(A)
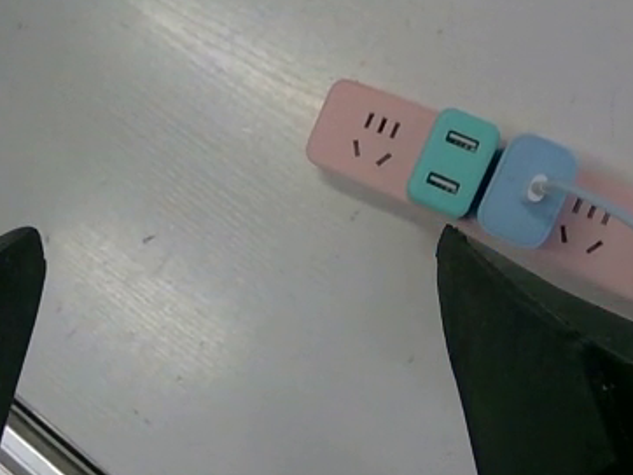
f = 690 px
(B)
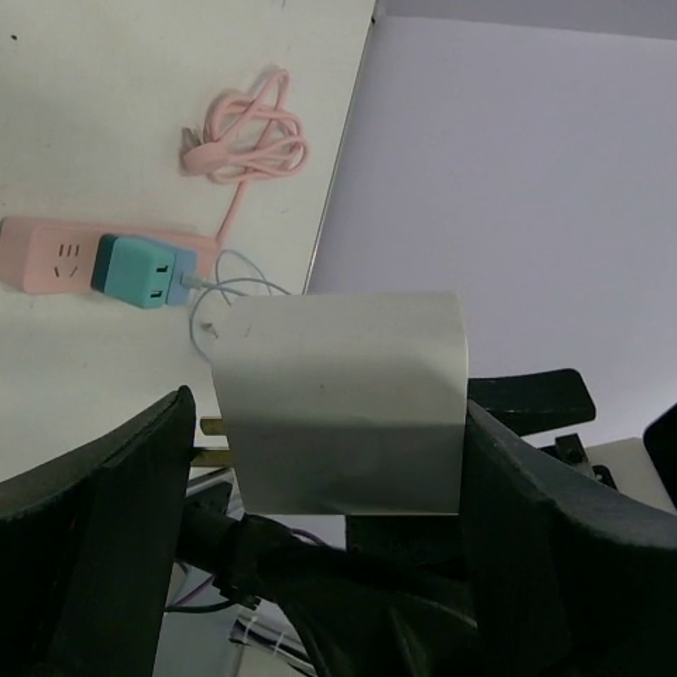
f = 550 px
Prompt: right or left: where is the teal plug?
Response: left

